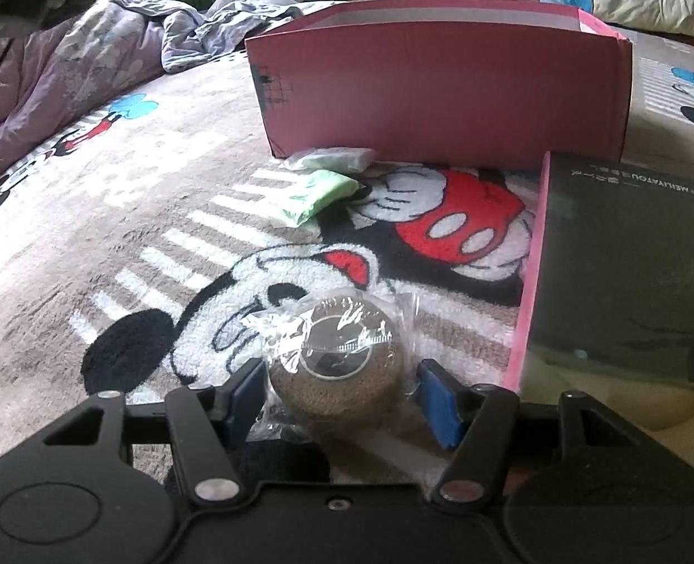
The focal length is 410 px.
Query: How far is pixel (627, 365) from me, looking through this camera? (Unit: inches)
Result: Around 4.5 in.
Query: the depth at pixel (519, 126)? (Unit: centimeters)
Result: Around 24.1 cm.
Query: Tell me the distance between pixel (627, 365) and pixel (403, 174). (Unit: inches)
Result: Around 7.8 in.
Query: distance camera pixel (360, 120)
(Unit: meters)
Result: Around 0.281 m.
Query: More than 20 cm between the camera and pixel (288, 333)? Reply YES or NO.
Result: NO.
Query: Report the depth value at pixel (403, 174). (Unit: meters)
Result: Around 0.275 m.
